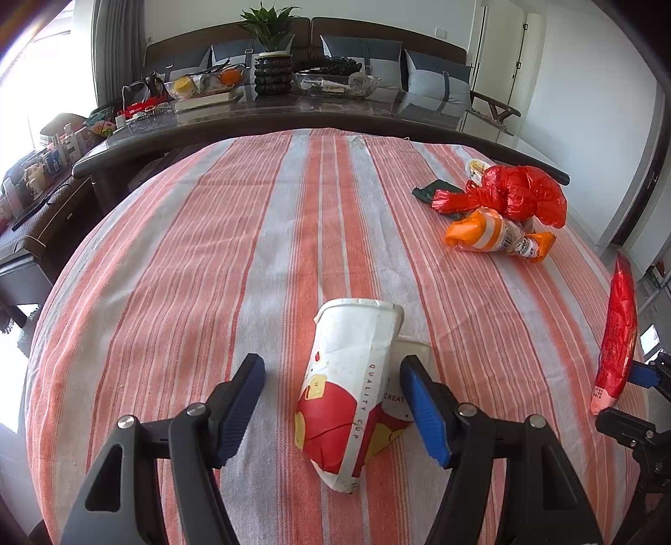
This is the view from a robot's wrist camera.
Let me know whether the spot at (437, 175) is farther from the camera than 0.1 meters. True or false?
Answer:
true
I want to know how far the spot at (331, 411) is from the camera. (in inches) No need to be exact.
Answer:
4 inches
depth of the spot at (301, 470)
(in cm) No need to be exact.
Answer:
9 centimeters
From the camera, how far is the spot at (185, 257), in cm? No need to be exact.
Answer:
17 centimeters
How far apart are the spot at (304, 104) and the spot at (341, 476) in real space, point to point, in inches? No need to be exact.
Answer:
22 inches
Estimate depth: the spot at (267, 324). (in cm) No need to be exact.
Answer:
14 centimeters
